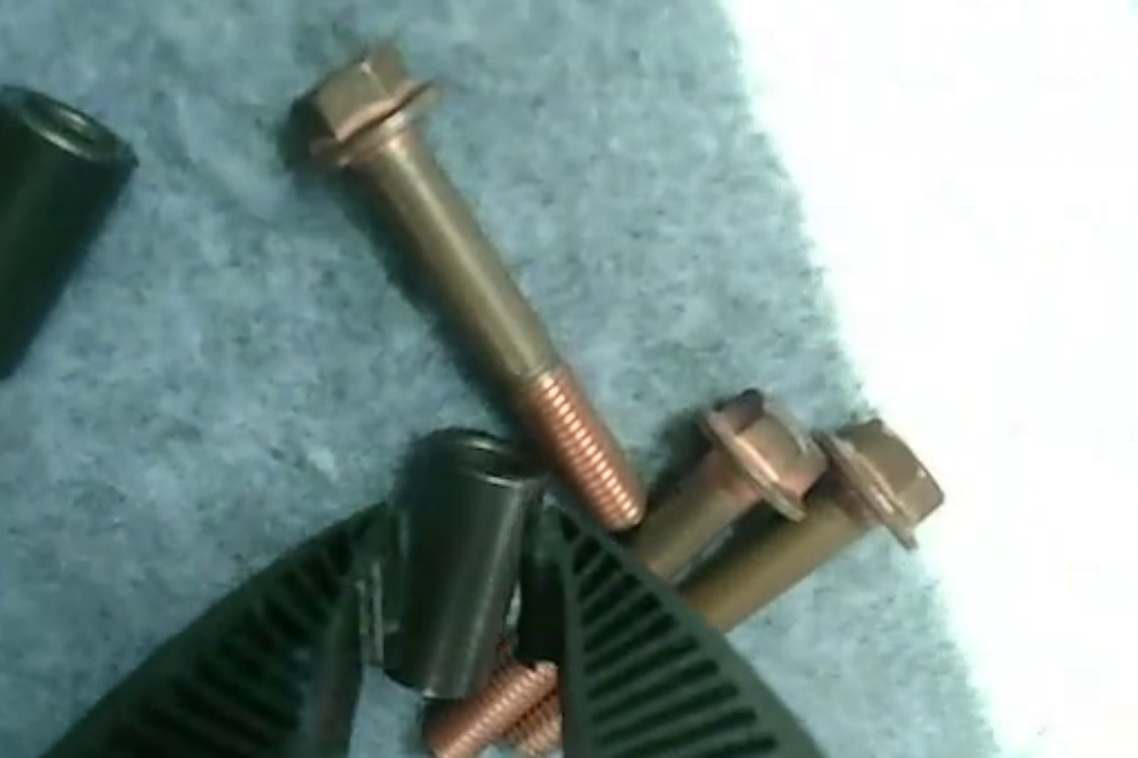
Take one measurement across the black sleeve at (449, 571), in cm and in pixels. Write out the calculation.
Physical size ≈ 3.7 cm
Endpoints: (417, 691), (487, 433)
Apparent size = √((487 - 417)² + (691 - 433)²) = 267 px
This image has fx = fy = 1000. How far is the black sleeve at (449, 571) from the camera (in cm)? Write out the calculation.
Distance from the camera = focal length × physical size / apparent size = 1000 × 3.7 / 267 = 13.9 cm
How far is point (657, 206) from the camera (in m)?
0.140
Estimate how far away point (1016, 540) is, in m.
0.159
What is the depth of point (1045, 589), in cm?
16.2
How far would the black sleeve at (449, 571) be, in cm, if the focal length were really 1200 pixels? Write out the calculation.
Distance from the camera = focal length × physical size / apparent size = 1200 × 3.7 / 267 = 16.6 cm
